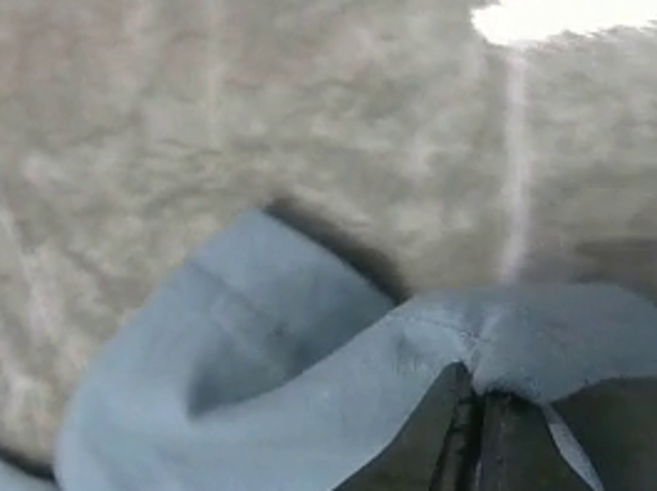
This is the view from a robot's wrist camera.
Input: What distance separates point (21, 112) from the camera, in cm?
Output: around 27.3cm
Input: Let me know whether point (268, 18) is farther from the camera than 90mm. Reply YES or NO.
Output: YES
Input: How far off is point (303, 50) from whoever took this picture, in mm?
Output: around 187mm
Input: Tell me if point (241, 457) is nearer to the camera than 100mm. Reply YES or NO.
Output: NO
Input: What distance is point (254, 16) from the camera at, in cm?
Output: around 19.4cm
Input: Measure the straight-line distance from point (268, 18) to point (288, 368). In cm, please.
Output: around 7.5cm
